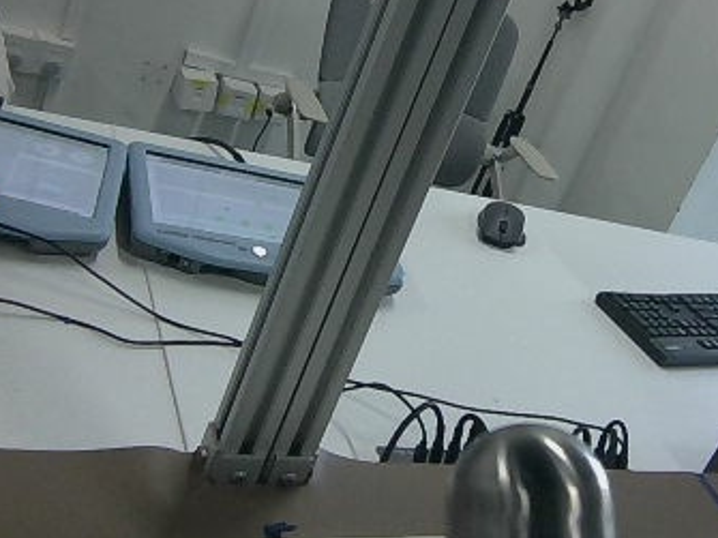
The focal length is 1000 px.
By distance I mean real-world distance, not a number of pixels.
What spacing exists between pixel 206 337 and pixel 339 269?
1.333ft

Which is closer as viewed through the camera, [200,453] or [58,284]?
[200,453]

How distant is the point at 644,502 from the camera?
0.772 m

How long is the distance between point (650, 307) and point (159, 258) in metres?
0.660

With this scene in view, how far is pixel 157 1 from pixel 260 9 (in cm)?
25.9

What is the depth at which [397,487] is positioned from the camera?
2.231 ft

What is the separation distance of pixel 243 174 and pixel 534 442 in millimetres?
1103

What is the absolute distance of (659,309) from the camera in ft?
4.343

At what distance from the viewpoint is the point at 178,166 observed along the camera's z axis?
3.835ft

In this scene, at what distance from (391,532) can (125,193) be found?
0.595 metres

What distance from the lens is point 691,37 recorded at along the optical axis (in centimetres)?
241.7

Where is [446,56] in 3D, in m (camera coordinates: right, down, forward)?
(0.046, -0.112, 0.518)

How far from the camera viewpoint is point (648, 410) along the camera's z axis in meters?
1.109

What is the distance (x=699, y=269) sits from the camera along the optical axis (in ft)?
5.141

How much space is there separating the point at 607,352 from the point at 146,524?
29.57 inches

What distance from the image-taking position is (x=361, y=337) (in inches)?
23.77

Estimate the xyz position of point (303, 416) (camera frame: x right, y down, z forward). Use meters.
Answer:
(-0.033, 0.090, 0.625)

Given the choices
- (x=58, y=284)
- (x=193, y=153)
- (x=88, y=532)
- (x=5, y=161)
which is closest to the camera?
(x=88, y=532)

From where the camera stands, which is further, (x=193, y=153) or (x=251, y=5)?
(x=251, y=5)

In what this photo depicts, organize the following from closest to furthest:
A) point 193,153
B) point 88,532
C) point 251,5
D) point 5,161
1. point 88,532
2. point 5,161
3. point 193,153
4. point 251,5

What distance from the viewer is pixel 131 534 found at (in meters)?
0.572

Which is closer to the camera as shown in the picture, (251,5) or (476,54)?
(476,54)

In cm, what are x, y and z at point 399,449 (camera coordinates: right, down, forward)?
(3.6, 15.4, 87.1)
